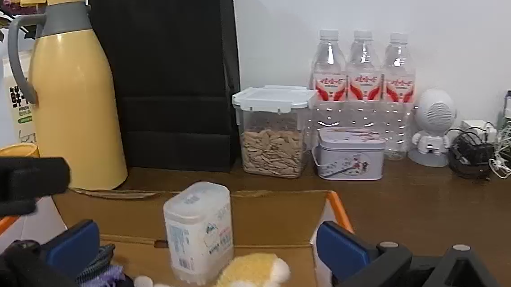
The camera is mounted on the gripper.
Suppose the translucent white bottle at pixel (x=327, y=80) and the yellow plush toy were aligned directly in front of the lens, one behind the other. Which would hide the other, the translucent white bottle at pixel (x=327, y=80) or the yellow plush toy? the yellow plush toy
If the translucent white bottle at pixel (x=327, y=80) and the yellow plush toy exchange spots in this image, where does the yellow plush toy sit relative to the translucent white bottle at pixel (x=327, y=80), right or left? right
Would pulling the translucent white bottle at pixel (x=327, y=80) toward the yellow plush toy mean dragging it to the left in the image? yes
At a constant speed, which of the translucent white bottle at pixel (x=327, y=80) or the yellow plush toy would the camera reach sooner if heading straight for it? the yellow plush toy
